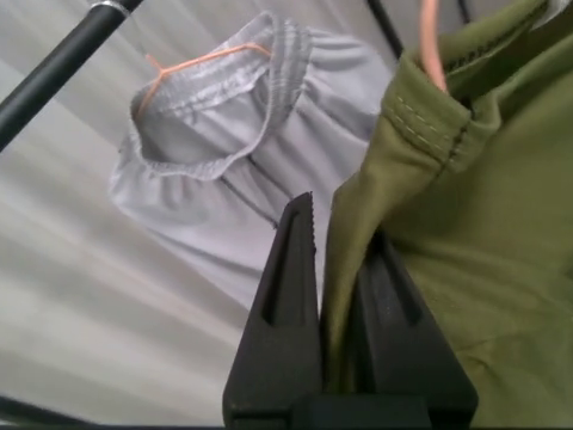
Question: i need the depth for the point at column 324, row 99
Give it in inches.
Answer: 16.3 in

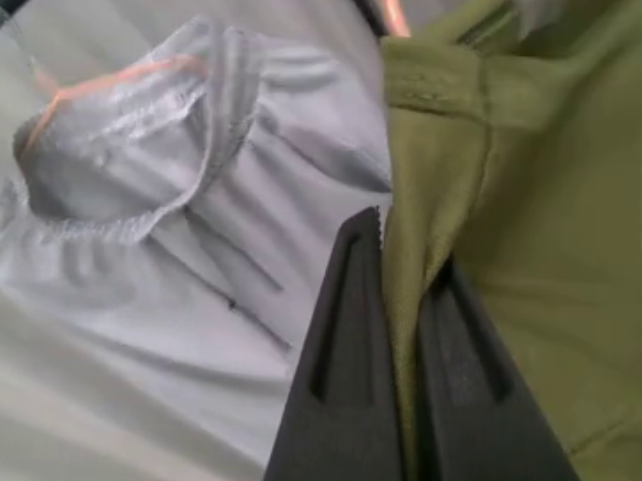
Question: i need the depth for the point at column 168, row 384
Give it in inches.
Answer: 27.3 in

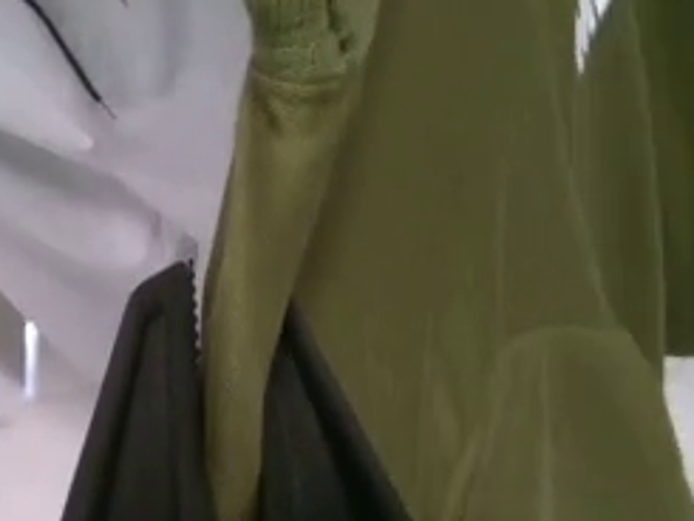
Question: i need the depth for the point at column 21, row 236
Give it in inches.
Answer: 29.0 in

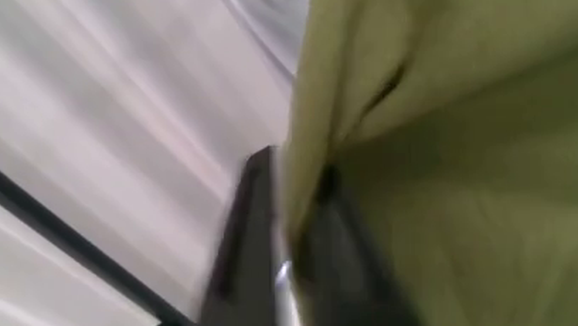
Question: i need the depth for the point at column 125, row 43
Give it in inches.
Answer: 36.5 in

